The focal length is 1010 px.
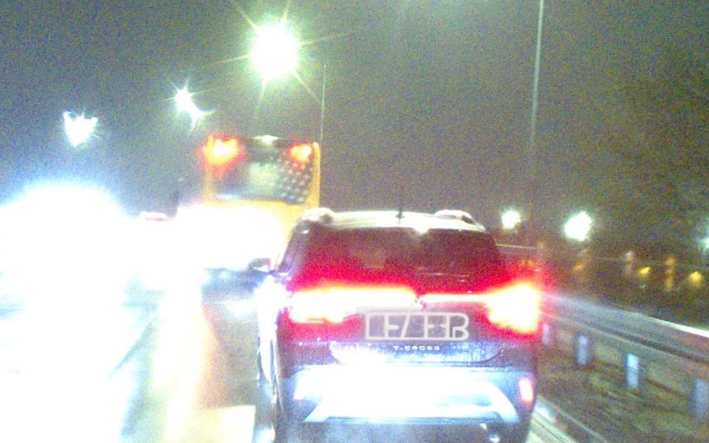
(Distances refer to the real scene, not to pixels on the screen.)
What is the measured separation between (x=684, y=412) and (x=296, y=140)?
1461cm

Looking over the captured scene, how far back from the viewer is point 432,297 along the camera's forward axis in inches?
227

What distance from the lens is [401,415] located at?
5646 mm

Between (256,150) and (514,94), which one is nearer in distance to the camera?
(514,94)

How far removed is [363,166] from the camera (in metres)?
5.86

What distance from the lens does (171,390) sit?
28.4 feet

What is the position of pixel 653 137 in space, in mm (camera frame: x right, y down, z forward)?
(6725, -1808, 22950)

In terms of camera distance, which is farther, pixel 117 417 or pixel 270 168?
pixel 270 168

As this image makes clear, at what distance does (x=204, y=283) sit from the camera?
20.7 meters

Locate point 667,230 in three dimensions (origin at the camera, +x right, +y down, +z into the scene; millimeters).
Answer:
(6915, 188, 22618)

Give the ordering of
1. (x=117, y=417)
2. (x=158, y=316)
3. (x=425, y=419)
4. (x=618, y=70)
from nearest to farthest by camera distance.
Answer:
(x=425, y=419), (x=117, y=417), (x=158, y=316), (x=618, y=70)

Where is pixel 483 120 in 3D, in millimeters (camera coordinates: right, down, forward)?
(754, -565, 5945)

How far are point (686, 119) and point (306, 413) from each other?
20.4m

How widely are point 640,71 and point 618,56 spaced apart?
6.89 ft

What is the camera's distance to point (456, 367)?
19.0ft

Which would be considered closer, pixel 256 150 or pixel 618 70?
pixel 256 150

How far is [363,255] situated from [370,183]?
408mm

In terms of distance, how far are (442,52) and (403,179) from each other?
28.5 inches

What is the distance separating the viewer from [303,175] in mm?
21213

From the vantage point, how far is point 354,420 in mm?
5669

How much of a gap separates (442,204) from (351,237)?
0.58 m

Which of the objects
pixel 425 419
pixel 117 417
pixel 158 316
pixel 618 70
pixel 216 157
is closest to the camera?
pixel 425 419

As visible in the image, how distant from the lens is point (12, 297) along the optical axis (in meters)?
17.6
